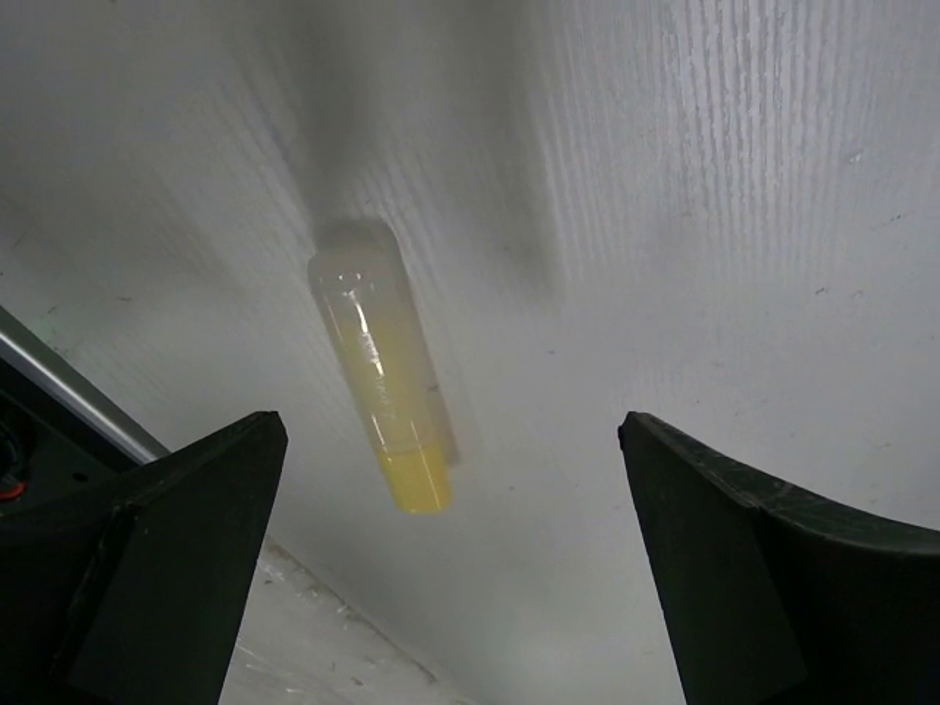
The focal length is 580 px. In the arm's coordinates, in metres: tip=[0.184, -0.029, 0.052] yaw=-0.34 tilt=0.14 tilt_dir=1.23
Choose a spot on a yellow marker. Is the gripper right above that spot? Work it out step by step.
Yellow marker: at (357, 278)
Spot straight below the gripper: (455, 317)
Gap right in the image ≈ -0.028 m
Gap up in the image ≈ 0.017 m
Image right, in the arm's axes = (cos(yaw), sin(yaw)) = (cos(-0.34), sin(-0.34)) = (0.943, -0.333)
Image up, in the arm's axes = (-sin(yaw), cos(yaw)) = (0.333, 0.943)
Move = gap right · image right + gap up · image up = -0.028 · (0.943, -0.333) + 0.017 · (0.333, 0.943) = (-0.021, 0.025) m
Target = tip + move = (0.184, -0.029) + (-0.021, 0.025) = (0.163, -0.004) m
Length of the move = √((-0.021)² + 0.025²) = 0.033 m
Lined up (within 0.02 m)? 0.033 ≥ 0.02, so no
